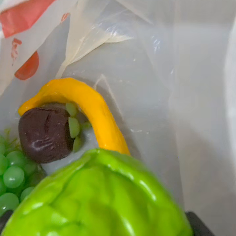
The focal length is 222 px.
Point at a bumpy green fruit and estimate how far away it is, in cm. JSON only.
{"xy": [97, 222], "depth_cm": 6.6}
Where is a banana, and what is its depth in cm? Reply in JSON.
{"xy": [101, 116], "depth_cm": 23.5}
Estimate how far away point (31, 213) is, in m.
0.070
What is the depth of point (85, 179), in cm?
7.5
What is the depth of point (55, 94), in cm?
26.7
